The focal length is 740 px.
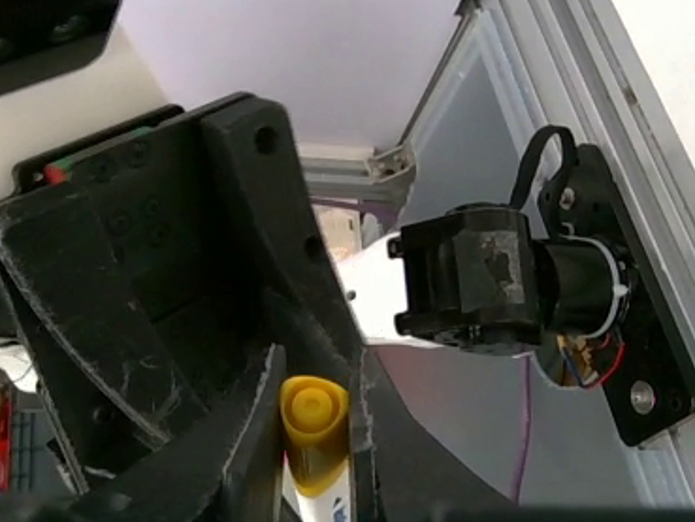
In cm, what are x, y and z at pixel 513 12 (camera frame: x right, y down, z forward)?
(13.8, -20.7, 61.7)

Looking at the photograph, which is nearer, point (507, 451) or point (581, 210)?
point (581, 210)

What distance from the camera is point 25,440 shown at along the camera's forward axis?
2.22 m

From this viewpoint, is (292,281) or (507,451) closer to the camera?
(292,281)

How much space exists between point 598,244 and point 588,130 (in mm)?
99

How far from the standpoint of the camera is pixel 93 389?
18.9 centimetres

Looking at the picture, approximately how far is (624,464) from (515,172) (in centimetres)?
24.9

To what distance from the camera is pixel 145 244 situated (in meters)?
0.19

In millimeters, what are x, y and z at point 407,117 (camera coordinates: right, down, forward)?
(64, -153, 793)

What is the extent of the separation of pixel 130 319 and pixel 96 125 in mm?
53

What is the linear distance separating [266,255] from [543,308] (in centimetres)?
28.8

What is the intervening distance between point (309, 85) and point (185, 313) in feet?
1.83

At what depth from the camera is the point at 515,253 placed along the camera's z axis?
1.352ft

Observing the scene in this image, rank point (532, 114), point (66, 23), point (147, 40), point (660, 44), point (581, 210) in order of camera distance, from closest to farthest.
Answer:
point (66, 23), point (660, 44), point (581, 210), point (532, 114), point (147, 40)

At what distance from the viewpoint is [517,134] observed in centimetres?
60.5

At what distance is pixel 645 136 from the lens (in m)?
0.47

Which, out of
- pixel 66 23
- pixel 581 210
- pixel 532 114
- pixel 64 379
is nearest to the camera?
pixel 66 23

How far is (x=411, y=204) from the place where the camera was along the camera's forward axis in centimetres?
80.2

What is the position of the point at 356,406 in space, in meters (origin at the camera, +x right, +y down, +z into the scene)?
(0.001, 0.021, 0.109)

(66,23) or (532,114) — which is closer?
(66,23)

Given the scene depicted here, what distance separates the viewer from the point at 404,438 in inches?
3.77

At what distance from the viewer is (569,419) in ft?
1.75

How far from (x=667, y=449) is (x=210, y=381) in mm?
346
